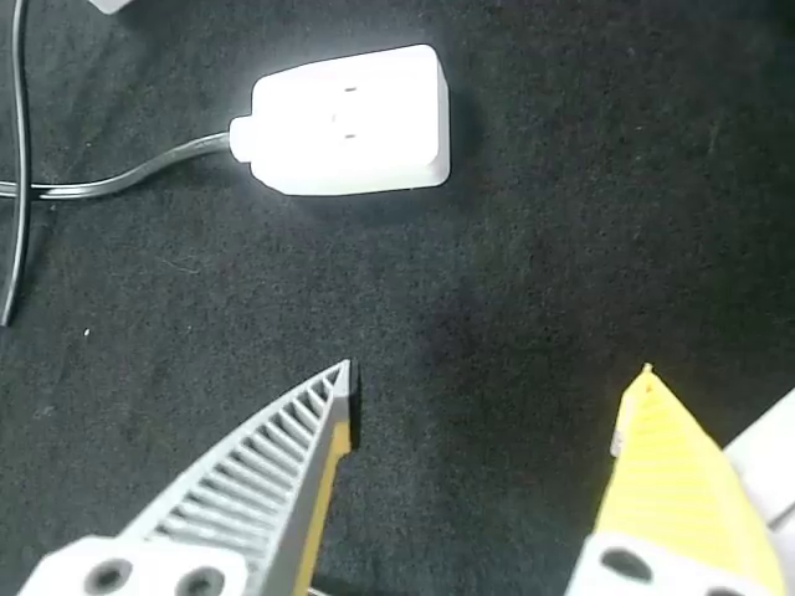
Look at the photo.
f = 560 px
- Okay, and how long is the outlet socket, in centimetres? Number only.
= 5.0
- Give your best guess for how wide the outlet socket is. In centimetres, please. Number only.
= 2.9
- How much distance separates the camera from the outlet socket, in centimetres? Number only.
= 11.9
